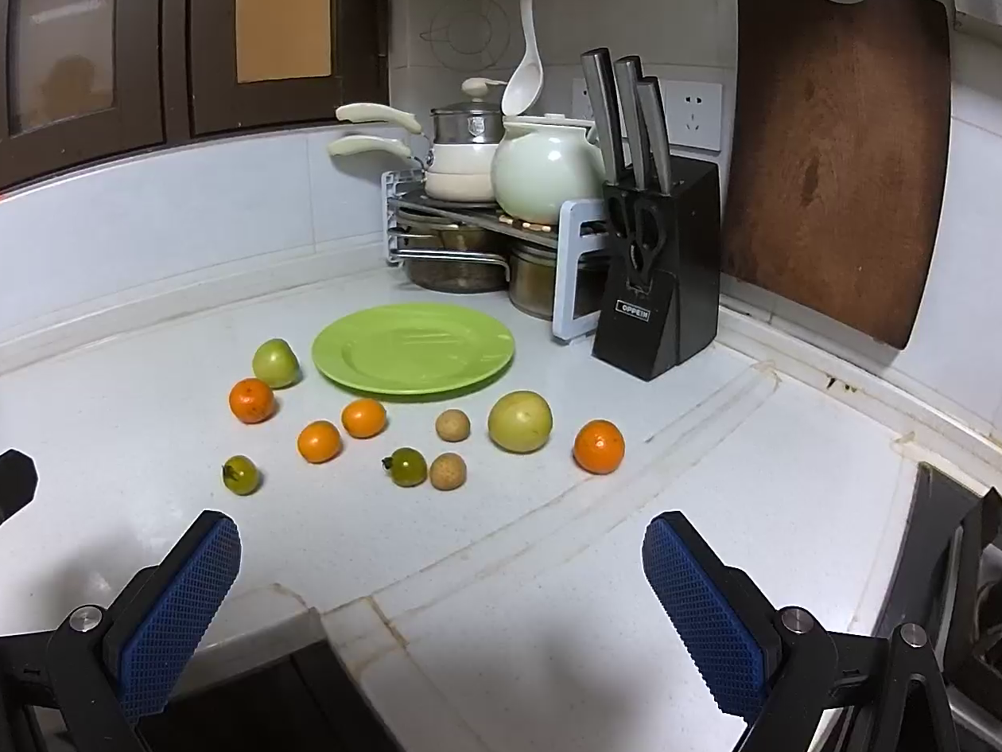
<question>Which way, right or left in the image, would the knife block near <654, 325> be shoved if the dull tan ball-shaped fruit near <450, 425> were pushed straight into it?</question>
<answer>right</answer>
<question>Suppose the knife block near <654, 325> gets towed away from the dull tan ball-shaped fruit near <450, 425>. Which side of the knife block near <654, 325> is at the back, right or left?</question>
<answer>left</answer>
